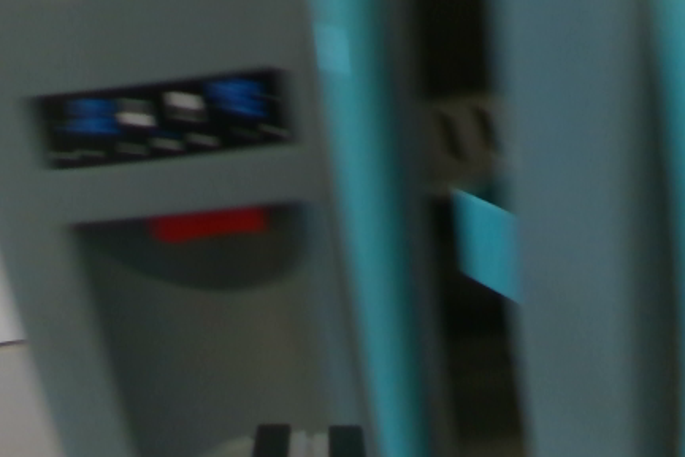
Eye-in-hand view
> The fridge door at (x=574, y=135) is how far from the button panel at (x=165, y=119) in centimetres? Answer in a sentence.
The distance is about 14.1 cm.
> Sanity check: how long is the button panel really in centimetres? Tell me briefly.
Around 8.5 cm, longest side.
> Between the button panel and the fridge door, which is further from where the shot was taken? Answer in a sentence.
The button panel is farther.
